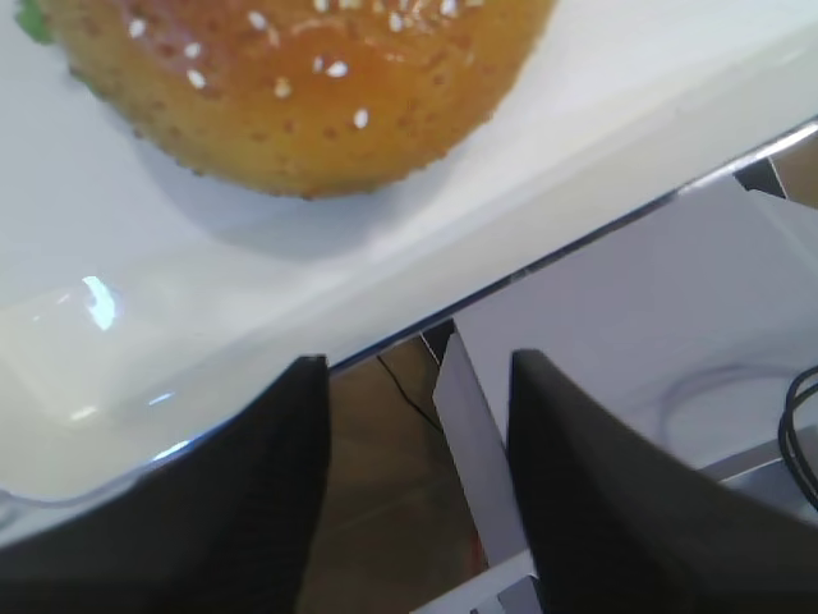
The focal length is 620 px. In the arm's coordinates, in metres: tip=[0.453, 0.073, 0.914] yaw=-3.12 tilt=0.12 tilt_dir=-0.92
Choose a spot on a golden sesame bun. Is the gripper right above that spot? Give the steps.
Golden sesame bun: at (276, 96)
Spot straight below the gripper: (423, 342)
Error right in the picture ≈ -0.021 m
Error up in the picture ≈ 0.060 m
Picture right, in the arm's axes = (cos(yaw), sin(yaw)) = (cos(-3.12), sin(-3.12)) = (-1.000, -0.022)
Picture up, in the arm's axes = (-sin(yaw), cos(yaw)) = (0.022, -1.000)
Move = error right * picture right + error up * picture up = -0.021 * (-1.000, -0.022) + 0.060 * (0.022, -1.000) = (0.022, -0.060) m
Goal = tip + move = (0.453, 0.073) + (0.022, -0.060) = (0.475, 0.013) m
Length of the move = sqrt(0.022^2 + (-0.060)^2) = 0.064 m
Lined up (within 0.02 m)? 0.064 >= 0.02, so no
